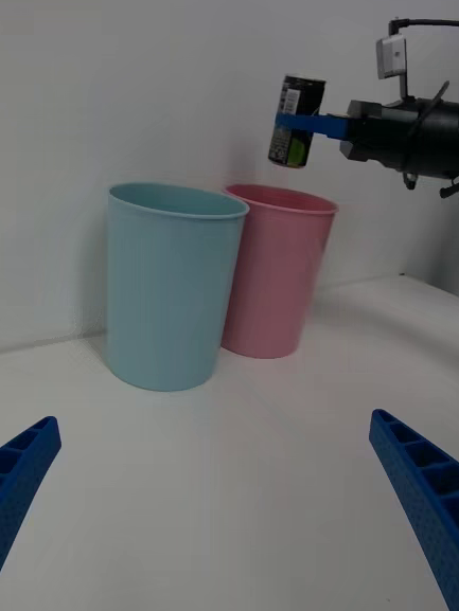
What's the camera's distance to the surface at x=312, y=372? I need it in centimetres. 56.6 cm
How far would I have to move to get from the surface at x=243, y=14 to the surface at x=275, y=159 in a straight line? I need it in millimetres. 230 mm
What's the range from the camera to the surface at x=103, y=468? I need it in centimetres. 36.0 cm
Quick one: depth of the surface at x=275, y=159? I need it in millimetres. 467 mm
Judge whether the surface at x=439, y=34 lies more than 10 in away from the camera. yes
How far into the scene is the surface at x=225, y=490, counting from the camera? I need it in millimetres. 357 mm
